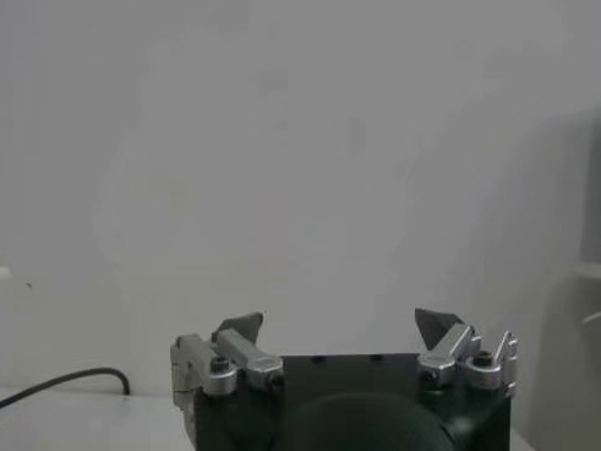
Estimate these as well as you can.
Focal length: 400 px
the spot at pixel (416, 135) distance from viewpoint: 55.2 cm
the spot at pixel (127, 304) distance from the spot at pixel (413, 320): 38.3 cm
direct distance the spot at pixel (359, 310)–the spot at pixel (162, 271): 26.8 cm
